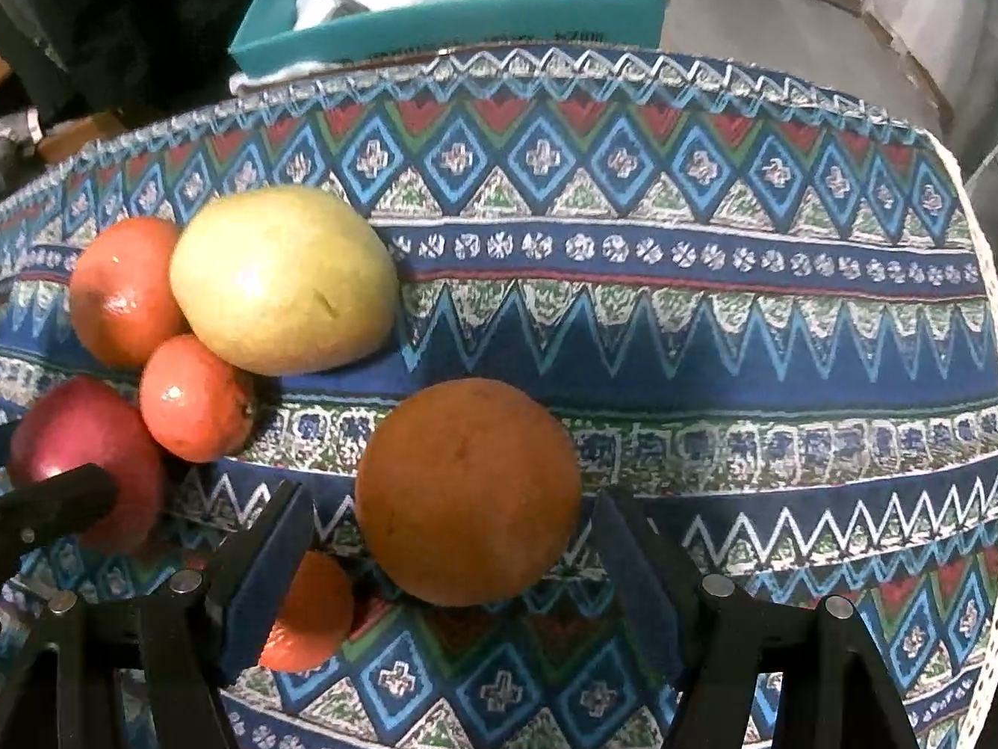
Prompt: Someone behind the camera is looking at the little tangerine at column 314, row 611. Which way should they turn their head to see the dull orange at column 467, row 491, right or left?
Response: right

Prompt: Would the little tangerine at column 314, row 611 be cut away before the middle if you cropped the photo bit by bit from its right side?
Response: no

